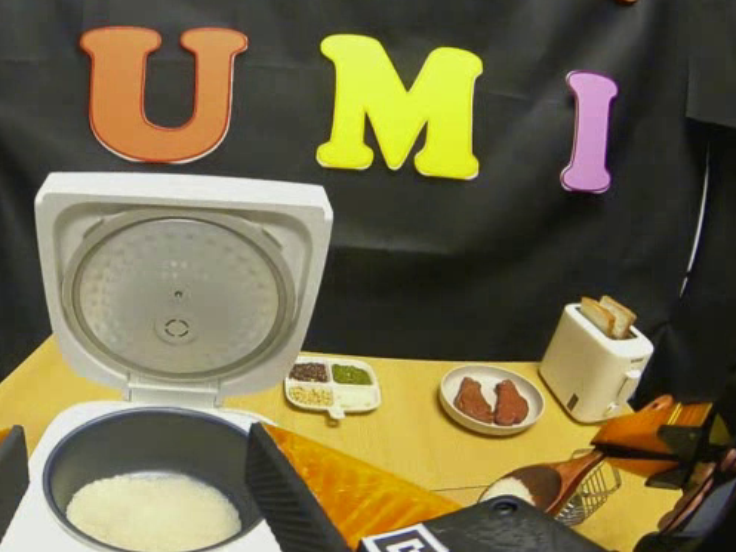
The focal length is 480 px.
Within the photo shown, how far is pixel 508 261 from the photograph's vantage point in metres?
0.99

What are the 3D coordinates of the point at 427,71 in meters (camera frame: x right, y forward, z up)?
(0.150, 0.855, 0.432)

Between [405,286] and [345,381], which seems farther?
[405,286]

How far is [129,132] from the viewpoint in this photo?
76.6cm

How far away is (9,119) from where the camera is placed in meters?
0.67

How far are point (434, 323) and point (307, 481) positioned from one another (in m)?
0.91

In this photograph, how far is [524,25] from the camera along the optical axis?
83.6cm

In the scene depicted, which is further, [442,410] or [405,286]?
[405,286]

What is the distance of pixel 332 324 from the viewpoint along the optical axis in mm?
973

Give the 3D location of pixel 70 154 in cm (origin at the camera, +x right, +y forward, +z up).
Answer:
(-55.5, 74.3, 26.8)

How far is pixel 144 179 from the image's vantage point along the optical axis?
31.3 cm

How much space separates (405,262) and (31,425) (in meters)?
0.73

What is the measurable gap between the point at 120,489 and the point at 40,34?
90.4cm

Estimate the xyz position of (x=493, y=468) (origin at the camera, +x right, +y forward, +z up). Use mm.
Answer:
(214, 627, -306)

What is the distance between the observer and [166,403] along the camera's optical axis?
1.400ft

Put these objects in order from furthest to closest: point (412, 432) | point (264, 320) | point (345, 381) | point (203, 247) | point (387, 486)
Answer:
point (345, 381), point (412, 432), point (264, 320), point (203, 247), point (387, 486)

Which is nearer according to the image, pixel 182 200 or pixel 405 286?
pixel 182 200

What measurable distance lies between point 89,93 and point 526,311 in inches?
41.79

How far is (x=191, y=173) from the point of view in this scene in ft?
2.72

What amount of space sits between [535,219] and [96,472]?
0.92 m

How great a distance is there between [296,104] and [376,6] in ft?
0.93

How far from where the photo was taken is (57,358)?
0.63m

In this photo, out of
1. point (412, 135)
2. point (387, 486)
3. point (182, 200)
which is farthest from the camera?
point (412, 135)
